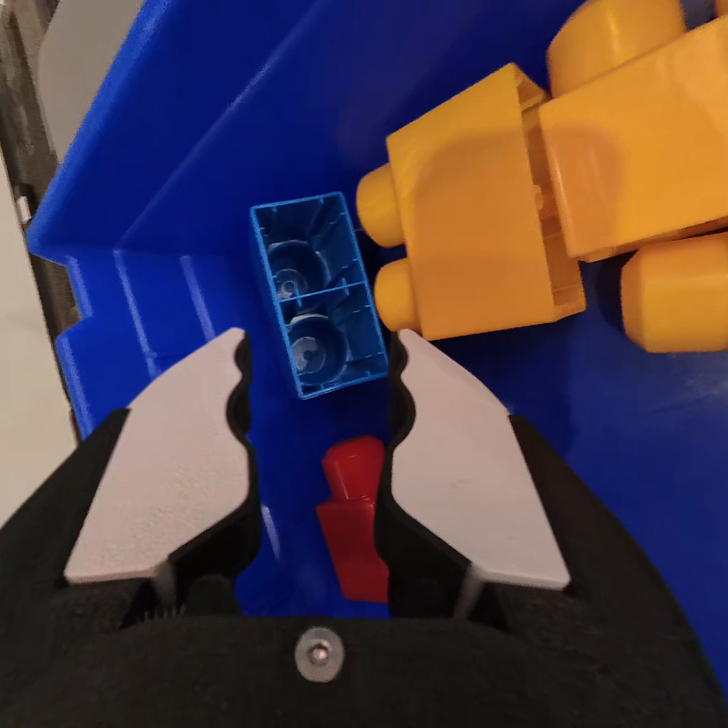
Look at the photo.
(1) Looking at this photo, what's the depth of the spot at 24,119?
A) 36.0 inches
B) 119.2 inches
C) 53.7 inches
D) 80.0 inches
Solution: D) 80.0 inches
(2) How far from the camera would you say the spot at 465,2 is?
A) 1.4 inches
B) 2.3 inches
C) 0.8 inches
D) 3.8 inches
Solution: D) 3.8 inches
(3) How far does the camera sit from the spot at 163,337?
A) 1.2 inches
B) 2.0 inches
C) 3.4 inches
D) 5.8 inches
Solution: D) 5.8 inches
